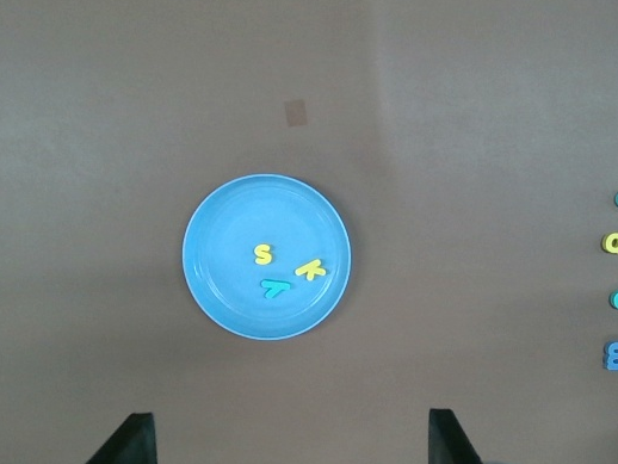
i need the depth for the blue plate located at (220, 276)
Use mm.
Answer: 563 millimetres
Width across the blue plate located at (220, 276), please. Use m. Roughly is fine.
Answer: 0.20 metres
